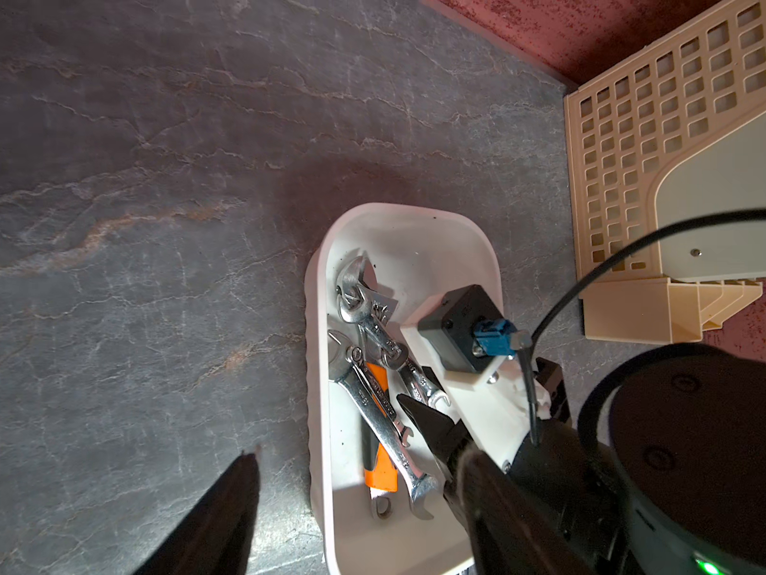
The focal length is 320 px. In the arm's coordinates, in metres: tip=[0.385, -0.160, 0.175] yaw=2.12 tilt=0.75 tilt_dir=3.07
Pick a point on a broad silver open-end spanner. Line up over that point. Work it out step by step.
Broad silver open-end spanner: pixel (420, 482)
Spot straight below the gripper: (256, 384)
Error right in the image ≈ 0.131 m
Error up in the image ≈ -0.083 m
Image right, in the arm's axes = (cos(yaw), sin(yaw)) = (cos(2.12), sin(2.12)) = (-0.522, 0.853)
Image up, in the arm's axes = (-sin(yaw), cos(yaw)) = (-0.853, -0.522)
Move = error right · image right + error up · image up = 0.131 · (-0.522, 0.853) + (-0.083) · (-0.853, -0.522) = (0.002, 0.155) m
Goal = tip + move = (0.385, -0.160) + (0.002, 0.155) = (0.387, -0.005) m
Distance to move = √(0.002² + 0.155²) = 0.155 m
Already lined up (within 0.02 m)? 0.155 ≥ 0.02, so no
